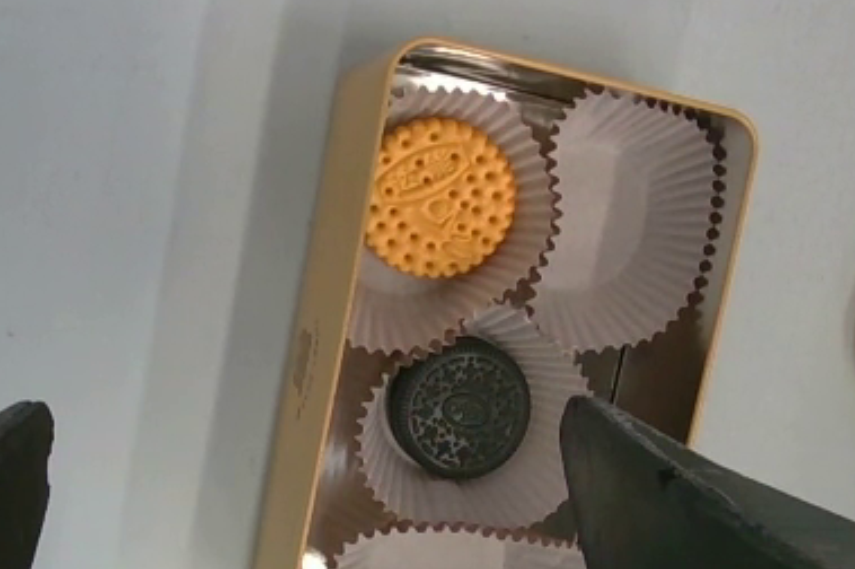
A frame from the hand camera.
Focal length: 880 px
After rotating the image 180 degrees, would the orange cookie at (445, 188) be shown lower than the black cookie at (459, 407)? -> yes
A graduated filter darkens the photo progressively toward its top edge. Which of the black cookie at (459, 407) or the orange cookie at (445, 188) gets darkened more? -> the orange cookie
